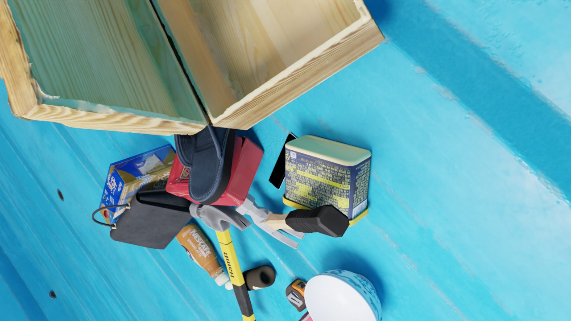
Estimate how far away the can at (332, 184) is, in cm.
65.0
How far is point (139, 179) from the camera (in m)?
0.953
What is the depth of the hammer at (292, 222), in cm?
65.4
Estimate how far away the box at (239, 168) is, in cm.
77.6
